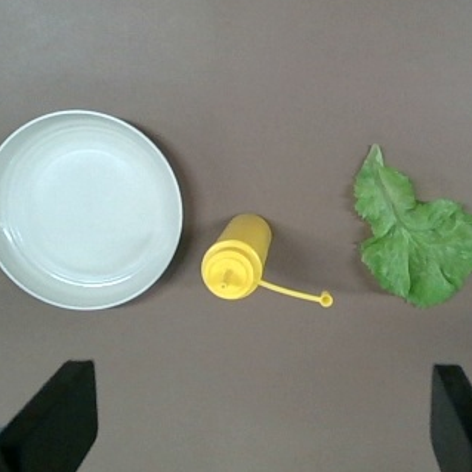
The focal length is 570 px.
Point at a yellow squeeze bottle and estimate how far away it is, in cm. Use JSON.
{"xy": [233, 264], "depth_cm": 43.1}
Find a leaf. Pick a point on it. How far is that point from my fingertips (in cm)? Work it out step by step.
Where the fingertips would meet: at (269, 378), depth ~ 16.4 cm
Leaf: at (419, 252), depth ~ 57.0 cm
Forward = object depth - fingertip depth = 57.0 - 16.4 = 40.6 cm
Right of the fingertips ~ 12.2 cm
Down from the fingertips ~ 2.2 cm
Straight-line distance = sqrt(forward**2 + right**2 + down**2) = sqrt(40.6**2 + 12.2**2 + 2.2**2) = 42.5 cm
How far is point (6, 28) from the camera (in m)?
0.564
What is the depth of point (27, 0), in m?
0.561
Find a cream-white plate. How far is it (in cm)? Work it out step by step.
Position in the image: (82, 197)
Edges: (81, 111), (81, 308)
Size in pixels = 308 - 111 = 197 px
Physical size ~ 19.7 cm
Depth = focal length * physical size / size in pixels = 570 * 19.7 / 197 = 57.0 cm
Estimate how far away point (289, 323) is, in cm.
59.9
